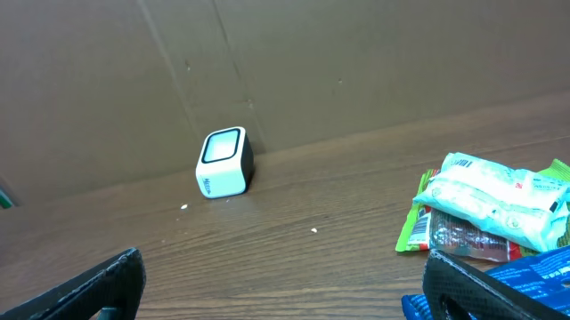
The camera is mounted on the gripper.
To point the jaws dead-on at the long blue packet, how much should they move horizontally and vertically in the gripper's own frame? Right: 17.3 centimeters / down: 8.3 centimeters
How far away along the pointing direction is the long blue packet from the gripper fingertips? 7.4 centimeters
